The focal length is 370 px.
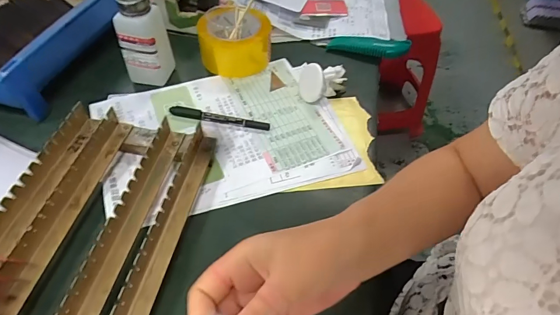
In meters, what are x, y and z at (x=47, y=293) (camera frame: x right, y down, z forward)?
(-0.224, 0.131, 0.354)

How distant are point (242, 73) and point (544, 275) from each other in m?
0.449

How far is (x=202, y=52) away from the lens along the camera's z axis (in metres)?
0.552

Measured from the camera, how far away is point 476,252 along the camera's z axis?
25.9 centimetres

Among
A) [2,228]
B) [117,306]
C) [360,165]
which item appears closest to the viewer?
[117,306]

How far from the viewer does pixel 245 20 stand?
0.562 metres

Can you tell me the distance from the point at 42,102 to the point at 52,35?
0.086m

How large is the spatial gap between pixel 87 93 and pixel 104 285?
0.308 meters

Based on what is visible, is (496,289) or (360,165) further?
(360,165)

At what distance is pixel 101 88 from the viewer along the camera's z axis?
1.738 feet

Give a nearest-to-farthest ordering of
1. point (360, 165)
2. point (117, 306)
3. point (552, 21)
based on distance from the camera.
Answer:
point (117, 306) → point (360, 165) → point (552, 21)

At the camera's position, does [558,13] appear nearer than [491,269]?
No

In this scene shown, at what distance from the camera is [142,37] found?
0.475m

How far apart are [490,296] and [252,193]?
252mm

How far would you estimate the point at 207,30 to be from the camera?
1.714 feet

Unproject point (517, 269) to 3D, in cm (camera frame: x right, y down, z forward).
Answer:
(15.0, 7.1, 23.2)

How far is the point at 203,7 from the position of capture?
57.1cm

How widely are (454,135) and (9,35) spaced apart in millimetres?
1455

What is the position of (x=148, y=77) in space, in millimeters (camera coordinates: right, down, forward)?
(-188, -114, 524)

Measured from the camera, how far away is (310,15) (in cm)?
63.7

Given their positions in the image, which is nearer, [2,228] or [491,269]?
[491,269]

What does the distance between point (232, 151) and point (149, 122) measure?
0.123 metres

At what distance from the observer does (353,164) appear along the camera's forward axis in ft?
1.479
